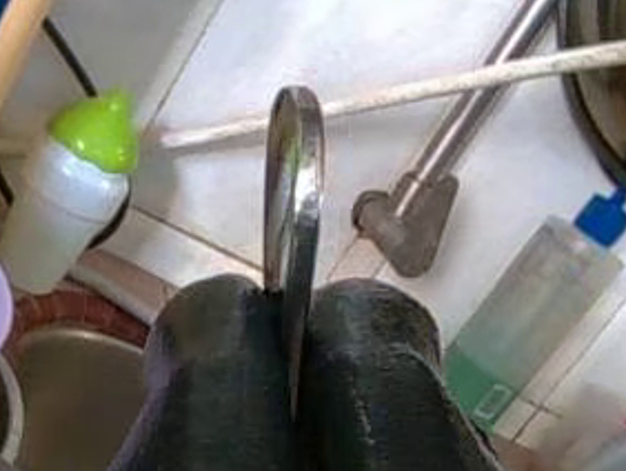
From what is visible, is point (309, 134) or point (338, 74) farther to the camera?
point (338, 74)

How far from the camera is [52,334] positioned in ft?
1.48

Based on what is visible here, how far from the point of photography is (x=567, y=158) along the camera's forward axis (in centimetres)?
63.0

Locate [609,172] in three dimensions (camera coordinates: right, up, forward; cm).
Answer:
(19.8, 4.2, 63.5)

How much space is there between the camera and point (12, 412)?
0.30m

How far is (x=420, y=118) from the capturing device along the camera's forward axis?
0.58m

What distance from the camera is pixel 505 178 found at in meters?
0.62

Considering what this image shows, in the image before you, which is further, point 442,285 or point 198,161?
point 442,285

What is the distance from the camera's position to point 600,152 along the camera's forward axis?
62.1cm

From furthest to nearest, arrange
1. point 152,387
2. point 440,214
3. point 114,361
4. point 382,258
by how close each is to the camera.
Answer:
point 382,258
point 440,214
point 114,361
point 152,387

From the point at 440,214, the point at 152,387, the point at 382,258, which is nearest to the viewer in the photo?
the point at 152,387

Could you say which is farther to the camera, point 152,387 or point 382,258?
point 382,258

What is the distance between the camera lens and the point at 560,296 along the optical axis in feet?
1.99

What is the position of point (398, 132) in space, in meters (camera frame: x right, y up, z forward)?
(0.052, 0.065, 0.585)

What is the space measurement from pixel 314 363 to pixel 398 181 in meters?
0.50

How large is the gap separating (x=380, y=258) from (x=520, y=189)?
106 millimetres

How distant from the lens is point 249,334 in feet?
0.26

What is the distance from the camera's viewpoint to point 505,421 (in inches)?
27.62

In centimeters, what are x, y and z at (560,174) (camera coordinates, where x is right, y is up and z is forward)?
(16.5, 4.0, 63.3)

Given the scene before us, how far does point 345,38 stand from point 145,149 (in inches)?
5.45

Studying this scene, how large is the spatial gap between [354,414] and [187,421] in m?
0.01

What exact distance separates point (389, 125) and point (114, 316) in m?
0.21

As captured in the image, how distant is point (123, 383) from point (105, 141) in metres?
0.14
